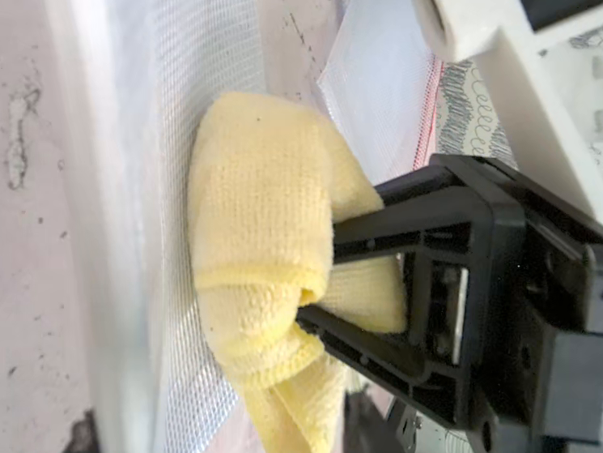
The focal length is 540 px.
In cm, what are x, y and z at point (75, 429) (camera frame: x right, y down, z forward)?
(-6.0, 4.9, 14.8)

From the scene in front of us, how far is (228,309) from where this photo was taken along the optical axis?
0.156 metres

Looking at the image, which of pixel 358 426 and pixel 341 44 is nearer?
pixel 358 426

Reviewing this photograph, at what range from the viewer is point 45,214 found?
125mm

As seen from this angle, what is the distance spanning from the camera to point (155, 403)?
176mm

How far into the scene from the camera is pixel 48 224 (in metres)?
0.126

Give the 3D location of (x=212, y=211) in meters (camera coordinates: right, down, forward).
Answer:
(-0.026, -0.005, 0.155)

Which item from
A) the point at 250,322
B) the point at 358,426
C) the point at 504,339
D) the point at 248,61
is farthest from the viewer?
the point at 248,61

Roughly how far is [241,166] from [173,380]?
71 millimetres

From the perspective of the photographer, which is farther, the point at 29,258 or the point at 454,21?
the point at 454,21

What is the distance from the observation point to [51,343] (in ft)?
0.443

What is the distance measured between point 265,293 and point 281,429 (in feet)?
0.192

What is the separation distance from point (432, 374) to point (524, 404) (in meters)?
0.025

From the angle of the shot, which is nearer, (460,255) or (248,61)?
(460,255)

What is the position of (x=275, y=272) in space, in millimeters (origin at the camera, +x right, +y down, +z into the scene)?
(-8, 11, 150)

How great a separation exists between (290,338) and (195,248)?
3.9cm

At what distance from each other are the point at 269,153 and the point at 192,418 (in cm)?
9.4

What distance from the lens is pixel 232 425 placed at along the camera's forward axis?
0.769 feet

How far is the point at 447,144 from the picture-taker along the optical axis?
2.136 feet

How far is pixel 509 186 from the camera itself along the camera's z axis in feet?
0.623

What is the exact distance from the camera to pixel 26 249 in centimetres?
12.2

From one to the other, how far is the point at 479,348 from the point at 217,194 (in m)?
0.089

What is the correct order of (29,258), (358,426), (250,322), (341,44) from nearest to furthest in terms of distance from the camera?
(358,426)
(29,258)
(250,322)
(341,44)
